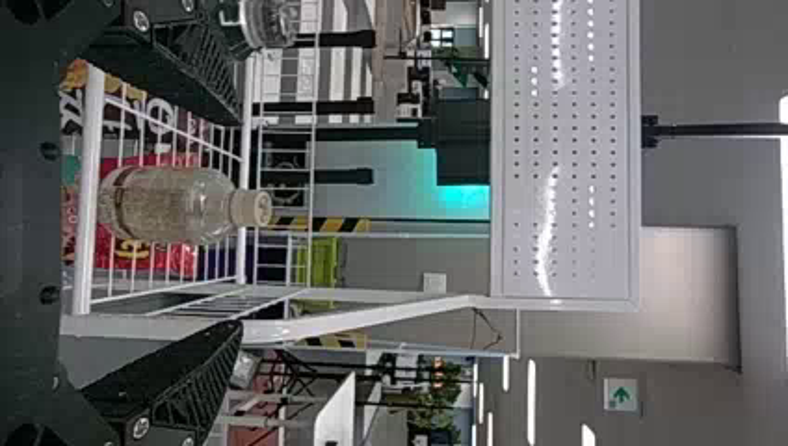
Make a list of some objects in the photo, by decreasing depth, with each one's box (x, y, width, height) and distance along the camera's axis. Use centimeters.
- green exit sign: [604, 377, 35, 36], 275.2 cm
- green plastic crate: [296, 238, 44, 76], 188.0 cm
- white perforated metal panel: [492, 0, 149, 310], 53.1 cm
- clear plastic bottle: [214, 0, 83, 61], 33.7 cm
- clear plastic bottle: [98, 165, 173, 80], 30.1 cm

